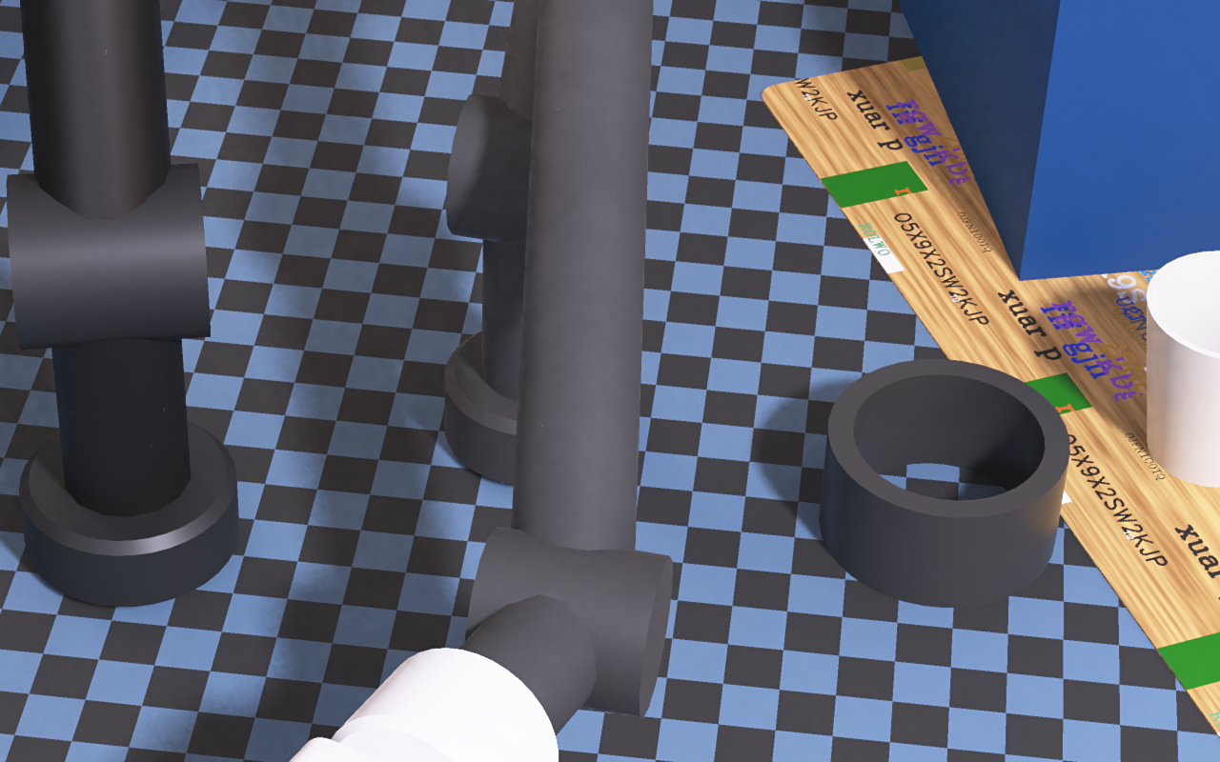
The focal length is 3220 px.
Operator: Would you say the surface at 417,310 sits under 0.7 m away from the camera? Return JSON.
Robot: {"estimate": false}
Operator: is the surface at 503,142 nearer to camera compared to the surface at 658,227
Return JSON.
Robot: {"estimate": true}
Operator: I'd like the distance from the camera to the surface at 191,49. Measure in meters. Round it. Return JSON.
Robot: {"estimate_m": 1.5}
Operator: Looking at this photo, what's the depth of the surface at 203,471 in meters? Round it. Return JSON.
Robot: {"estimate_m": 1.3}
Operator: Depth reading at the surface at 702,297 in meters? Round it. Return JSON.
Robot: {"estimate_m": 1.4}
